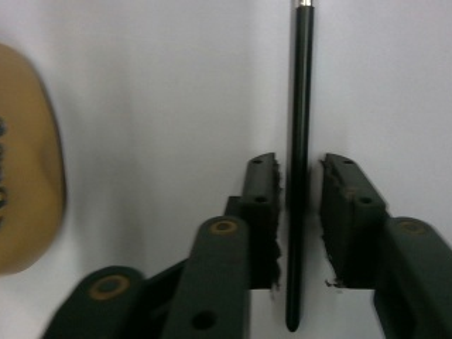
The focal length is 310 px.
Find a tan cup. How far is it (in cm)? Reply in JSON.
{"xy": [10, 154], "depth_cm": 9.0}
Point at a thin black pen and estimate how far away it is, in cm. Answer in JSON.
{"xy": [300, 141], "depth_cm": 10.3}
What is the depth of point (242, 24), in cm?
9.9
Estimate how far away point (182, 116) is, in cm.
10.7
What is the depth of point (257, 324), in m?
0.12
